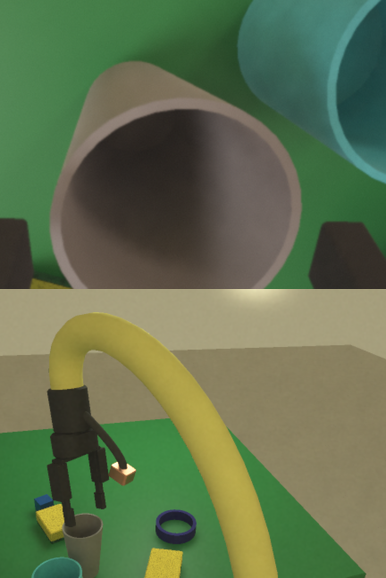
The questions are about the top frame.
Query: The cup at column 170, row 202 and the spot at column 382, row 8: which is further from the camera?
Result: My answer is the spot at column 382, row 8.
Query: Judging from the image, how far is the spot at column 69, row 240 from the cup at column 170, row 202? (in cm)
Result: Estimated: 6.8cm.
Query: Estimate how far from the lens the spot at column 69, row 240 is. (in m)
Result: I'd estimate 0.136m.
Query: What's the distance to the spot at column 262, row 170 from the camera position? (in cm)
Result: Maybe 15.4cm.
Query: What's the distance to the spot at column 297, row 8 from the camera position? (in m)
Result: It's roughly 0.184m from the lens.
